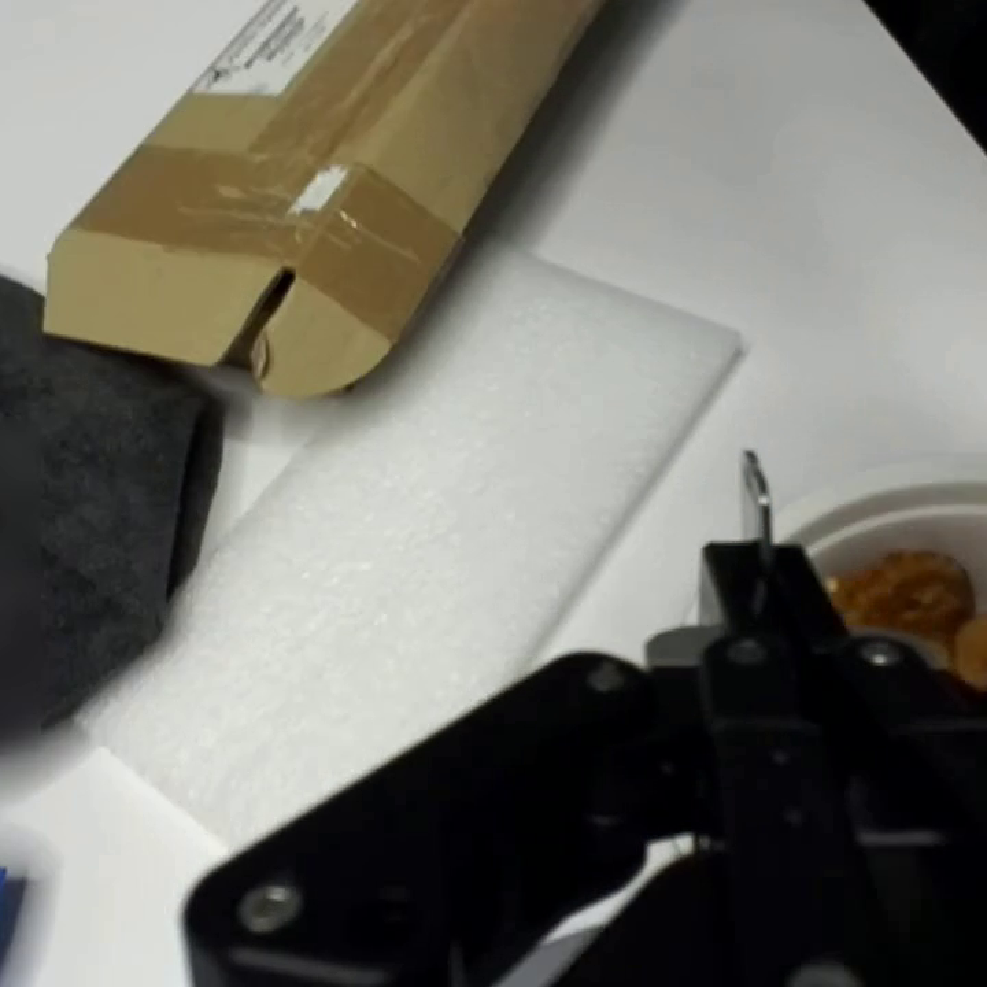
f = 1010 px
Need the white foam sheet's length. Measure in cm.
23.1 cm.
Guess how far the white foam sheet is from the lens. Measure in cm.
32.7 cm.
How far is the white foam sheet seen at [391, 577] located from the dark fabric seen at [62, 429], in cm?
12.2 cm.
